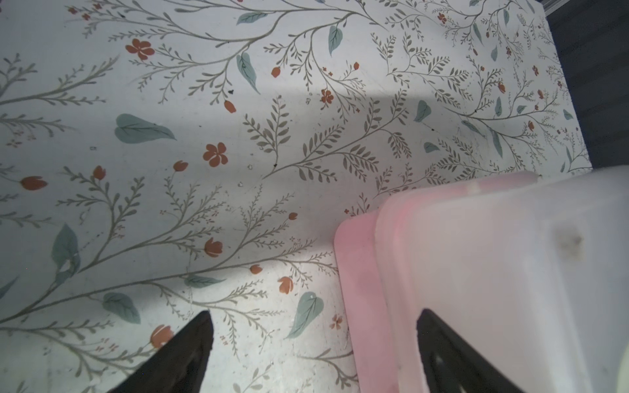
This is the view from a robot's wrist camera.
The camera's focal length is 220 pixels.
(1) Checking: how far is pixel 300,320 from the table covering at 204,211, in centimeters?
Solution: 9.9
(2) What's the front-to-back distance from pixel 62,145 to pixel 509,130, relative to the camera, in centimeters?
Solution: 17.9
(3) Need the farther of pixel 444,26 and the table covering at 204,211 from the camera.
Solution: pixel 444,26
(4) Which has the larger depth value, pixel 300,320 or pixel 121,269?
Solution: pixel 300,320
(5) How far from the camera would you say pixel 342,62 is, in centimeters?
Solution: 21.3
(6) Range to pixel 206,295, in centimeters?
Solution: 14.1
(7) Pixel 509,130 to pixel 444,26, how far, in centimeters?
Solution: 15.9
